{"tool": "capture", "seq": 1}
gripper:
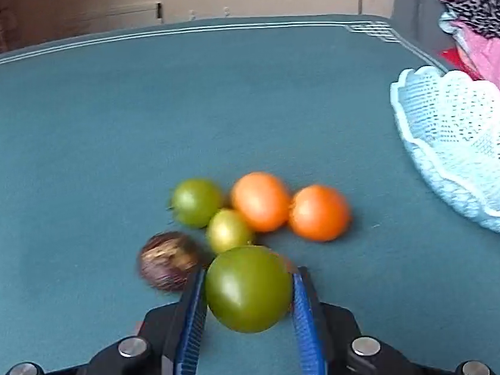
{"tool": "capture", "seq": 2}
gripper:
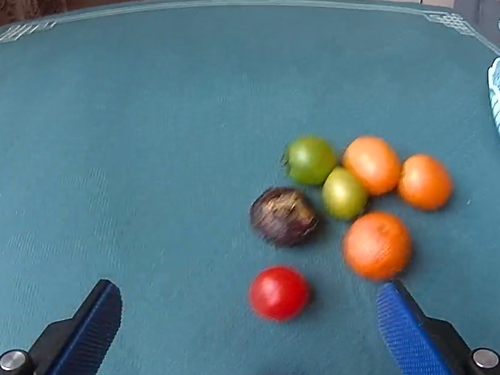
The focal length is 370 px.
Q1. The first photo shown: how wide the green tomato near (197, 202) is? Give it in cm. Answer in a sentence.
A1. It's about 3.2 centimetres across.

